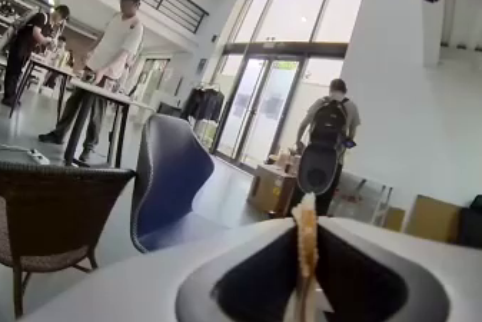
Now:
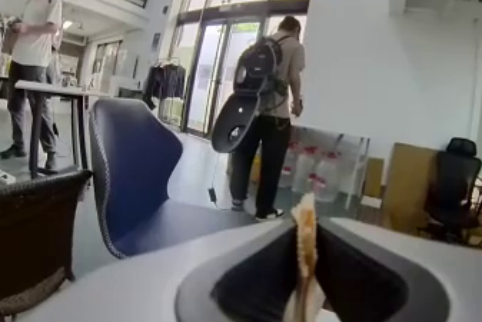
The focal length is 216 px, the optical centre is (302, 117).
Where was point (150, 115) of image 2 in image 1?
[192, 134]
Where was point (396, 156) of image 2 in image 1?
[418, 209]
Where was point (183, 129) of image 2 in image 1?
[213, 151]
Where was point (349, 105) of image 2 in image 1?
[376, 151]
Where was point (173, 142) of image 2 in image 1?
[207, 162]
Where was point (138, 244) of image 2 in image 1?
[159, 242]
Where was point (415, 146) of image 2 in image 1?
[438, 200]
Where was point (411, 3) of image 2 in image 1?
[445, 56]
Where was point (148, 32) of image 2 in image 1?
[195, 56]
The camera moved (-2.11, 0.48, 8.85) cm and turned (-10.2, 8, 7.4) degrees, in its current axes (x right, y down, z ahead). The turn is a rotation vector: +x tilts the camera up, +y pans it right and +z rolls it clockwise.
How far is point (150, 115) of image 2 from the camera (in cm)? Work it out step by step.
In image 1: (192, 134)
Lens distortion: too large to triangulate
Estimated depth ≈ 71.1 cm
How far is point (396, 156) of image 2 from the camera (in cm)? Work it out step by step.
In image 1: (418, 209)
Lens distortion: too large to triangulate
Estimated depth ≈ 250.6 cm
